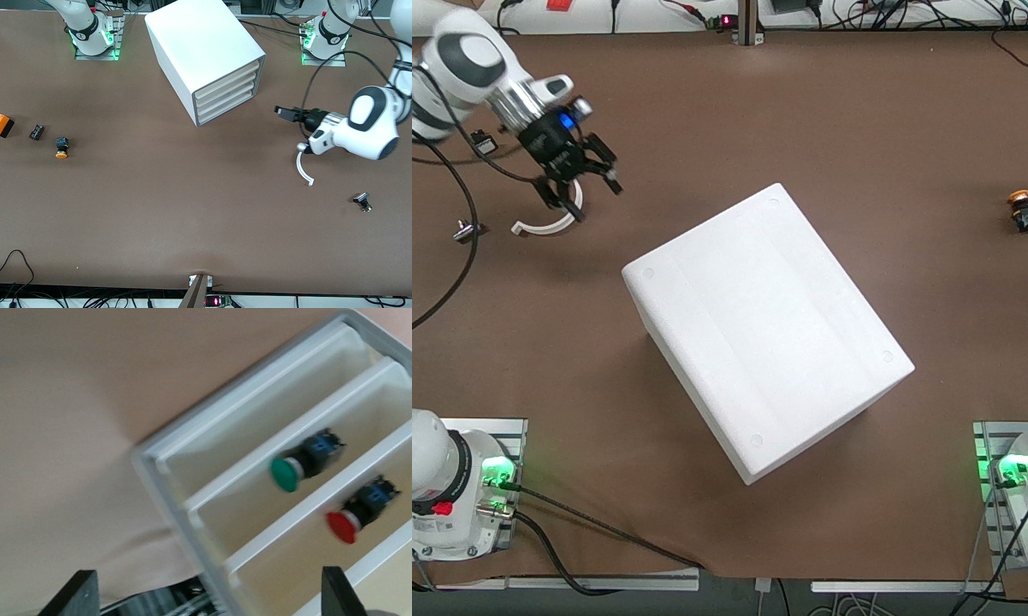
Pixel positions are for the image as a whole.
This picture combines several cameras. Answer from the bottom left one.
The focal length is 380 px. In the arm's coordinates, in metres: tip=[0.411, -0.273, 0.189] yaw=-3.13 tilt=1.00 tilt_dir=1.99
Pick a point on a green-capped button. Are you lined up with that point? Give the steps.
Green-capped button: at (303, 463)
Going straight down, the gripper lands at: (70, 331)
Gap right in the picture ≈ 0.128 m
Gap up in the picture ≈ -0.129 m
Picture right, in the arm's axes = (cos(yaw), sin(yaw)) = (cos(-3.13), sin(-3.13)) = (-1.000, -0.012)
Picture up, in the arm's axes = (-sin(yaw), cos(yaw)) = (0.012, -1.000)
Move = gap right · picture right + gap up · picture up = 0.128 · (-1.000, -0.012) + (-0.129) · (0.012, -1.000) = (-0.130, 0.127) m
Target = tip + move = (0.411, -0.273) + (-0.130, 0.127) = (0.281, -0.146) m
Distance to move = √((-0.130)² + 0.127²) = 0.182 m
Lined up (within 0.02 m)? 0.182 ≥ 0.02, so no
